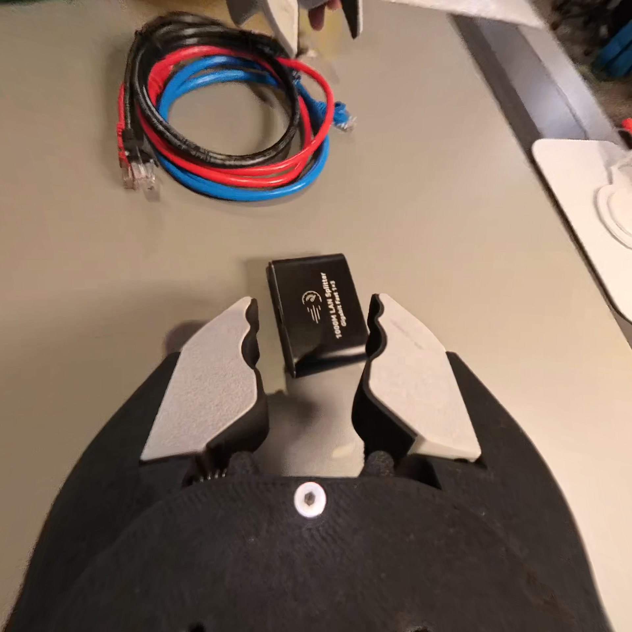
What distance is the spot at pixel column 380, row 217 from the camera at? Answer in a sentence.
Seen from the camera, the spot at pixel column 380, row 217 lies at a depth of 224 millimetres.
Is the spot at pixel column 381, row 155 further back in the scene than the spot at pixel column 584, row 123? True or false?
false
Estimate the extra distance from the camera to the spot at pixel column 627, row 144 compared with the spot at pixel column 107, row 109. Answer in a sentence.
Depth-wise, the spot at pixel column 627, row 144 exceeds the spot at pixel column 107, row 109 by 1182 millimetres.
